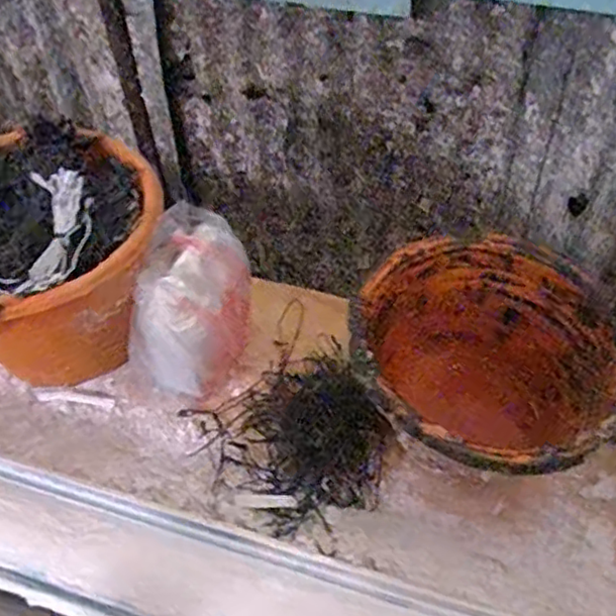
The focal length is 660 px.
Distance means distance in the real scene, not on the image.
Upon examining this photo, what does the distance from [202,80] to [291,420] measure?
79.9 cm

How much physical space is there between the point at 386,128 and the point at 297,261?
39.5cm

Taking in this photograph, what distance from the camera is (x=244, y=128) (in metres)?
1.29

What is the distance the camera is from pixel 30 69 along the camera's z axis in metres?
1.48

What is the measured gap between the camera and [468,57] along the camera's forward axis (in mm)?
1028

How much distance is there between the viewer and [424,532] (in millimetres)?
633

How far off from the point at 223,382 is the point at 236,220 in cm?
74.6

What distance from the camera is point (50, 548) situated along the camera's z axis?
23.74 inches

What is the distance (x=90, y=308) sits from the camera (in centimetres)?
67.7

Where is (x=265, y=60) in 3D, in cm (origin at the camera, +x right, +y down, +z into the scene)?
(-7.6, -44.0, 116.9)

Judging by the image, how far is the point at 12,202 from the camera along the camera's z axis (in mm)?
678

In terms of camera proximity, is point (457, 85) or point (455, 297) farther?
point (457, 85)

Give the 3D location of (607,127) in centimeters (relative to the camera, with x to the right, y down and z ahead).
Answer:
(48.9, -29.5, 107.5)

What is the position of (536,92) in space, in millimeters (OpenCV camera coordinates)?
(368, -347, 1059)

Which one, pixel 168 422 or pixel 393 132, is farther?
pixel 393 132

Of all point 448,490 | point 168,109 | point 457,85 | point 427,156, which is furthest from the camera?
point 168,109

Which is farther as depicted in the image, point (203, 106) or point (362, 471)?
point (203, 106)

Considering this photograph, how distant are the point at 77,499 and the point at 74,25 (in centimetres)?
98.6

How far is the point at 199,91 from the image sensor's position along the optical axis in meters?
1.28

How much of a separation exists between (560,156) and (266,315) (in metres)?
0.64

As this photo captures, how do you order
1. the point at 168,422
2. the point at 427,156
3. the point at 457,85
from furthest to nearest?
the point at 427,156 > the point at 457,85 > the point at 168,422

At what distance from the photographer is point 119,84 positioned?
129.4 cm

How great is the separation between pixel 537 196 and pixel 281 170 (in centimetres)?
49.5
